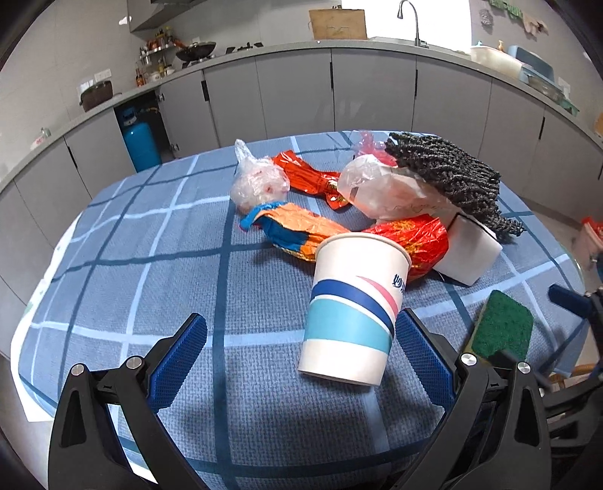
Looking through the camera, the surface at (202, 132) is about 140.5 cm away.
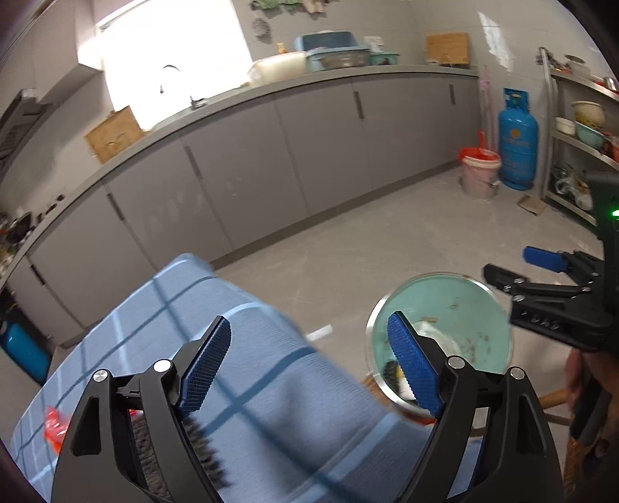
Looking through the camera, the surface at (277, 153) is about 101.2 cm away.
